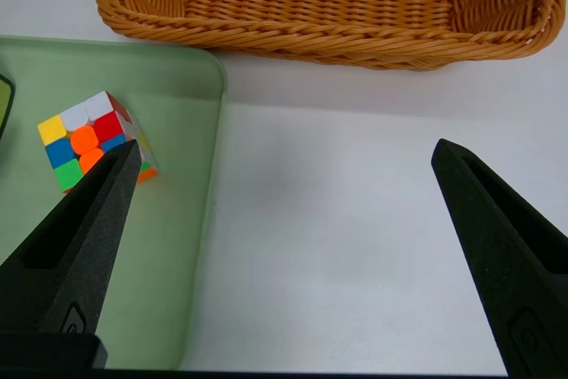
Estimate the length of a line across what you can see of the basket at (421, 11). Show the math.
Physical size ≈ 28.9 cm
Edges: (99, 11), (564, 11)
Apparent size = 564 - 99 = 465 px
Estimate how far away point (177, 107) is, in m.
0.325
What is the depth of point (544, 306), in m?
0.069
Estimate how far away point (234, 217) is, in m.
0.301
